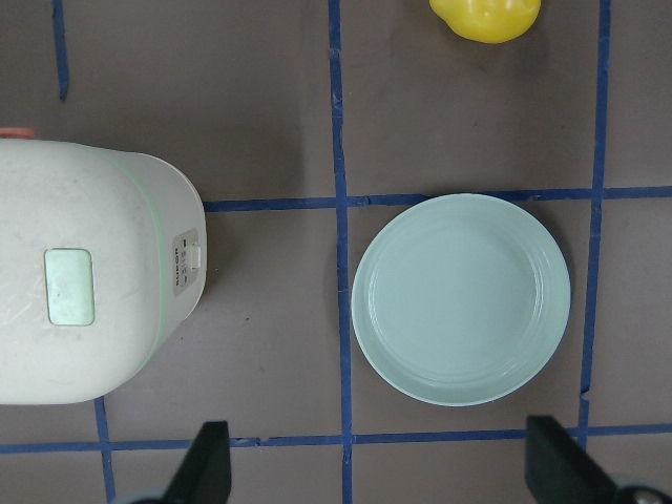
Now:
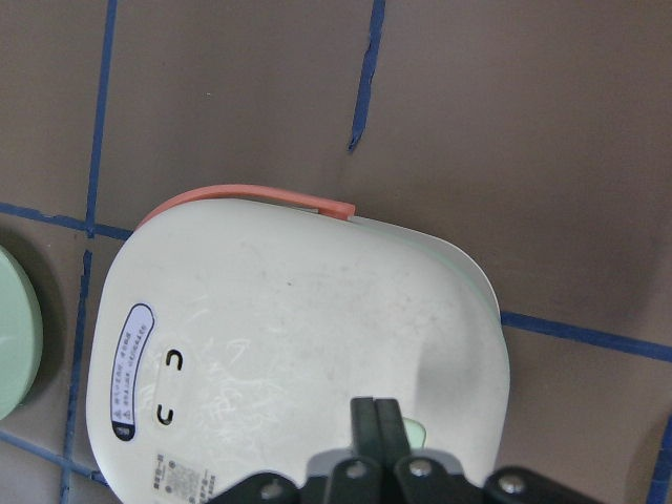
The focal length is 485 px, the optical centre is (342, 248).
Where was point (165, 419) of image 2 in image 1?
out of view
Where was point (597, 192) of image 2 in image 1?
[253, 99]
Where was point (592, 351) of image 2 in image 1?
[279, 214]
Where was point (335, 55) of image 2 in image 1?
[27, 21]
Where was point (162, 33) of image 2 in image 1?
out of view
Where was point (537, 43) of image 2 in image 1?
out of view
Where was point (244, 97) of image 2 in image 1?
out of view
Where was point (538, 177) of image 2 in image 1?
[211, 96]
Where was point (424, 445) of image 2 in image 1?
[90, 261]
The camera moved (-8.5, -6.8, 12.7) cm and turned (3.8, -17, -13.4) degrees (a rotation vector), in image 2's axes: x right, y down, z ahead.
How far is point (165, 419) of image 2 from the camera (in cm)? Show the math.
Same point in image 1: out of view, so can't triangulate
Estimated depth ≈ 20.6 cm
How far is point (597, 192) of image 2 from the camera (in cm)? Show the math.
Same point in image 1: (253, 99)
Lens distortion: small
Without the rotation = (253, 99) rotated by (-3.8, 17, 13.4) degrees = (430, 134)
Disparity in x = 430 - 597 = -167 px
Pixels from centre = 430 - 342 = 88 px
Depth = (focal length * move right - pixels from centre * move ahead) / disparity = (485 * (-8.5) - 88 * 12.7) / (-167) = (-4122.5 - 1117.6) / (-167) = -5240.1 / (-167) = 31.4 cm
